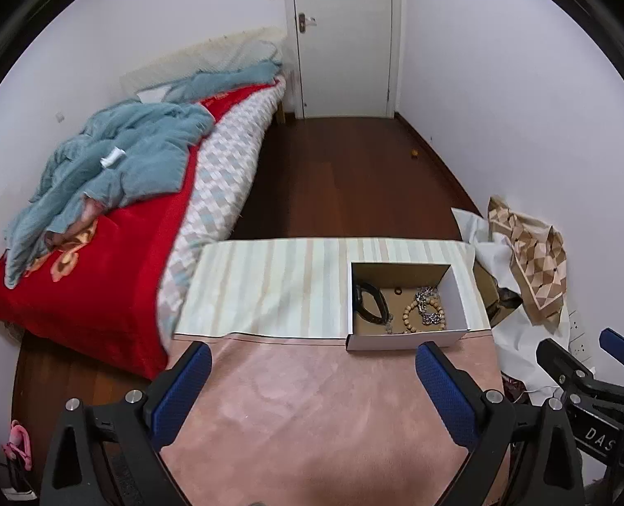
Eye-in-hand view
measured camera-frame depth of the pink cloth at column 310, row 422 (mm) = 295
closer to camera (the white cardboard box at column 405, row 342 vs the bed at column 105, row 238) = white cardboard box
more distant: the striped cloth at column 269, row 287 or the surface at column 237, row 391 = striped cloth at column 269, row 287
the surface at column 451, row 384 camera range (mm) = 76
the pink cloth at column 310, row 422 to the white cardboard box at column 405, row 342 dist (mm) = 179
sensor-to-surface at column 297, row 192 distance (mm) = 1367
